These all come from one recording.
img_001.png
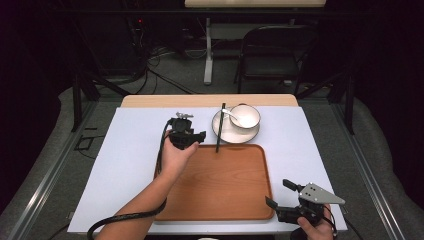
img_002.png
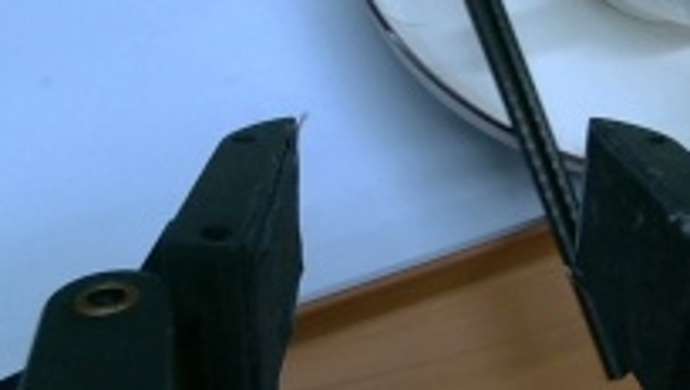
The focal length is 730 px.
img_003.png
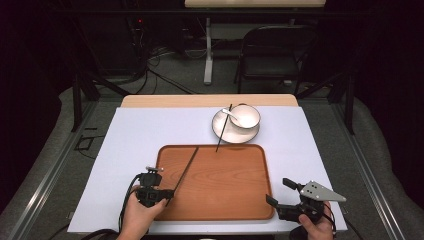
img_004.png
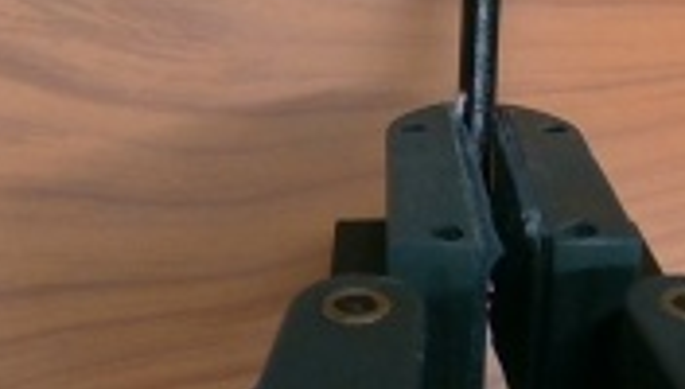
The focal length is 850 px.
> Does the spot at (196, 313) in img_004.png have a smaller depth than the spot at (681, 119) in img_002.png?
Yep.
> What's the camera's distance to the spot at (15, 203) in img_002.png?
20.0 cm.
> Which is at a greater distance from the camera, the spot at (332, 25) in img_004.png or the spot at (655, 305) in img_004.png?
The spot at (332, 25) in img_004.png.
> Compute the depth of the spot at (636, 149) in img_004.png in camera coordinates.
13.2 cm.
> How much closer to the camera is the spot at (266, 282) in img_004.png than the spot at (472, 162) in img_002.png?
11.0 cm.
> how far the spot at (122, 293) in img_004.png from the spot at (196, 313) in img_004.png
1.0 cm.
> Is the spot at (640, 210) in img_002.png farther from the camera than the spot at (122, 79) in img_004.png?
Nope.
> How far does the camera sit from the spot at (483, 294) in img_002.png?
20.2 cm.
